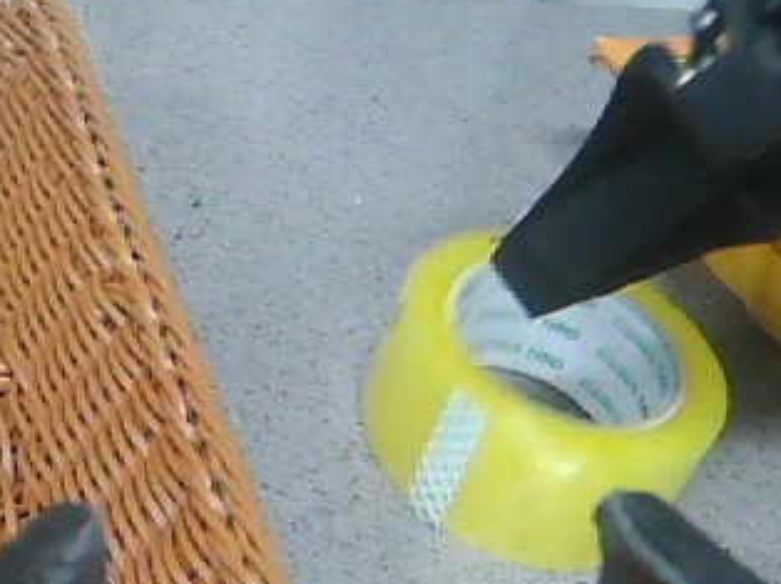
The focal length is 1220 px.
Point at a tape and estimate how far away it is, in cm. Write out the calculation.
Position in the image: (501, 465)
Endpoints: (384, 343), (692, 469)
Apparent size = sqrt((692 - 384)^2 + (469 - 343)^2) = 333 px
Physical size ≈ 10.2 cm
Distance = focal length * physical size / apparent size = 1220 * 10.2 / 333 = 37.4 cm
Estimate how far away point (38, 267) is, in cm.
36.6
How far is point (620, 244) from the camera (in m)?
0.306
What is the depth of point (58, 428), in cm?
33.4
